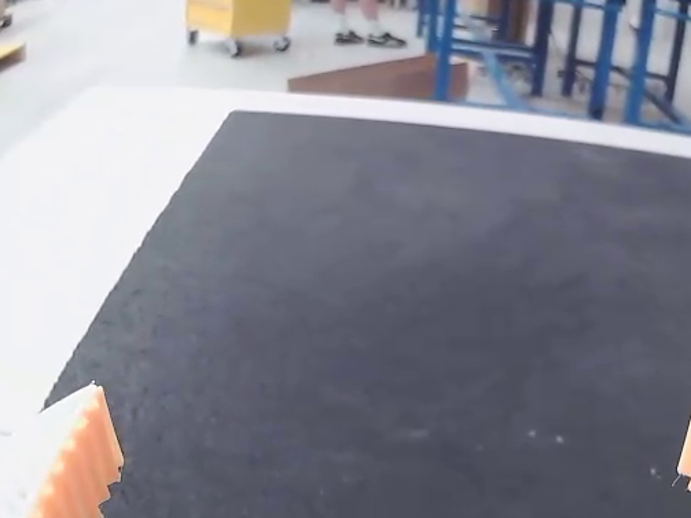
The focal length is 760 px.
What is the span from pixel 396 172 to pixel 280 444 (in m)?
0.442

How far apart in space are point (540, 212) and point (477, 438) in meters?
0.359

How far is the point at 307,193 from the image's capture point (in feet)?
2.375

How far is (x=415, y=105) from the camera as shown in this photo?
3.420 ft

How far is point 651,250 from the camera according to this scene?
0.658 meters

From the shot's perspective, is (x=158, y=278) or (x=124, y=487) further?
(x=158, y=278)

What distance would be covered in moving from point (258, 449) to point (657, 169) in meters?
0.684

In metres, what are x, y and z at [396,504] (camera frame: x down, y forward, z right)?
(0.123, 0.363, 0.024)

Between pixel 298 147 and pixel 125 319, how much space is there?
393mm

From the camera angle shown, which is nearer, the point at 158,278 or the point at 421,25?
the point at 158,278

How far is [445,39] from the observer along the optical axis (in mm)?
2888

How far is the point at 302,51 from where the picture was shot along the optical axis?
4778 millimetres

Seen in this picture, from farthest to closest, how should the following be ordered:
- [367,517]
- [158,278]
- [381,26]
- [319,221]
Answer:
1. [381,26]
2. [319,221]
3. [158,278]
4. [367,517]

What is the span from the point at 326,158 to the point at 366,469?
483mm

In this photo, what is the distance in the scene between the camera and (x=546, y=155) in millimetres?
881

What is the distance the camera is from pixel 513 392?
0.453m

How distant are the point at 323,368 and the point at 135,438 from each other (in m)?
0.131

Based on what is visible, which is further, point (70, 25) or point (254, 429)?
point (70, 25)

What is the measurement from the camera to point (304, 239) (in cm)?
63.0

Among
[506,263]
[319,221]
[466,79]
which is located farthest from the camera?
[466,79]

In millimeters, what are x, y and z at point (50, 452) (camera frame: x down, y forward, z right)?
(30, 106, -47)

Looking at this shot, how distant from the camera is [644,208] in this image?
75.2cm

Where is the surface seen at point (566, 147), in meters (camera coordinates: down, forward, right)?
(-0.142, 0.917, 0.277)
